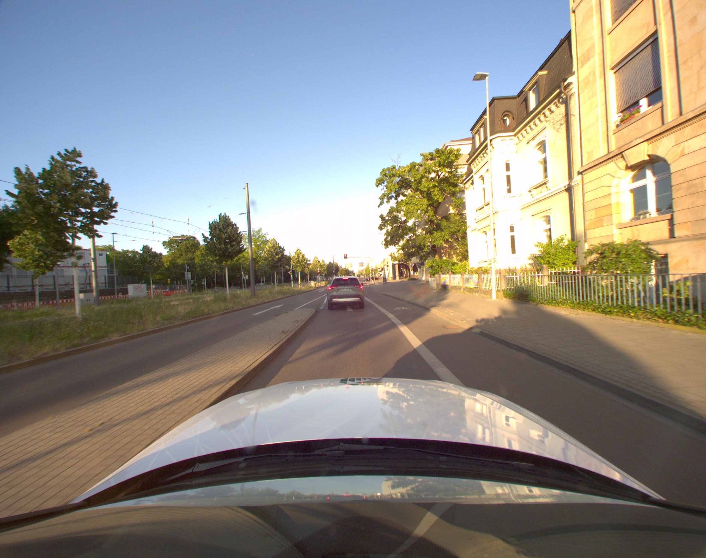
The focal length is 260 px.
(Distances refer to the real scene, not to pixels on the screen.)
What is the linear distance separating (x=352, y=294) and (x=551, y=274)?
30.7 ft

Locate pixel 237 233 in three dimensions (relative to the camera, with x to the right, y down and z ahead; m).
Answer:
(-8.51, -3.07, 18.65)

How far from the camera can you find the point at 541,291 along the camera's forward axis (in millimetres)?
10454

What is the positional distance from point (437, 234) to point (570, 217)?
14095 mm

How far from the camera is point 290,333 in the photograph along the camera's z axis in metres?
7.00

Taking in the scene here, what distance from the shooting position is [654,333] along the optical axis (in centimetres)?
502

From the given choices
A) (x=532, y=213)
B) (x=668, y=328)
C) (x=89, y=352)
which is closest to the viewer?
(x=668, y=328)

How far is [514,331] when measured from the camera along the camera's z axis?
247 inches

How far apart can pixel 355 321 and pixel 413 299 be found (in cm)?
716

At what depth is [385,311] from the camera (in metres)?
12.0

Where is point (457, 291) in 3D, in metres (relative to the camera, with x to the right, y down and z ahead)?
(6.68, 0.93, 17.68)

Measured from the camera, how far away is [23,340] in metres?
6.72

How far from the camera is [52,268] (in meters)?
19.9

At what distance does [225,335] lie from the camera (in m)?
7.83

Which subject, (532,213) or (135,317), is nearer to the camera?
(135,317)

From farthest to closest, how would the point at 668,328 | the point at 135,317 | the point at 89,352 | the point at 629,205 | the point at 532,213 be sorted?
the point at 532,213 → the point at 135,317 → the point at 629,205 → the point at 89,352 → the point at 668,328

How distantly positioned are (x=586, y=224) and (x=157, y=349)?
16.2 metres

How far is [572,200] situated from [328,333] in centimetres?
1270

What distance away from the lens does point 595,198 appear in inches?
435

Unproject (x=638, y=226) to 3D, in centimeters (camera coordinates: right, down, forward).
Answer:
(1011, -182, 951)

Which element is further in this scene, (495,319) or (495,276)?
(495,276)

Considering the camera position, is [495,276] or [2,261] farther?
[2,261]

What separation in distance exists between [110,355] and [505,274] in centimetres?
1360
